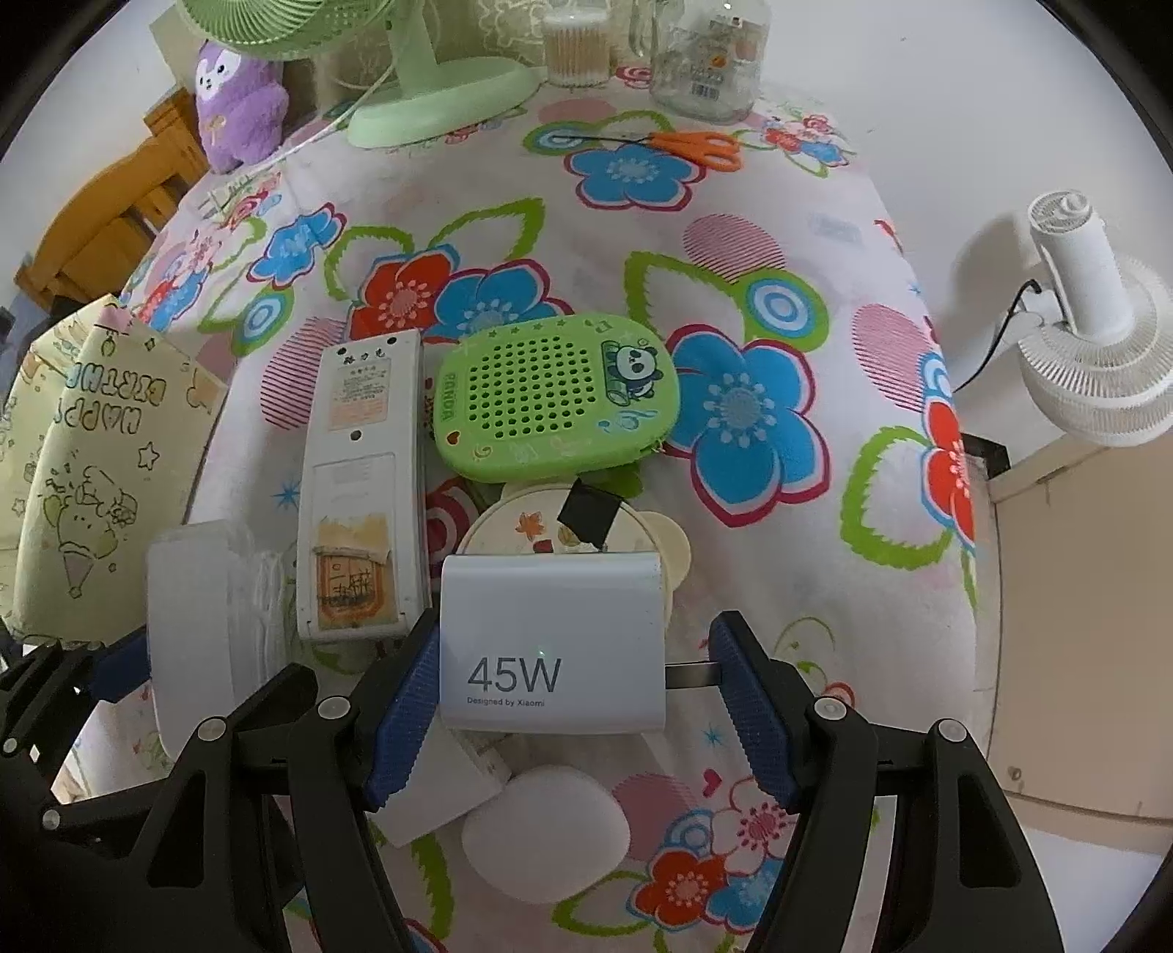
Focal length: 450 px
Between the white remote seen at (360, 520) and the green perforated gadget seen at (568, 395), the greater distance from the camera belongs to the green perforated gadget.
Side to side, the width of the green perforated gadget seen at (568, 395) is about 9 cm.
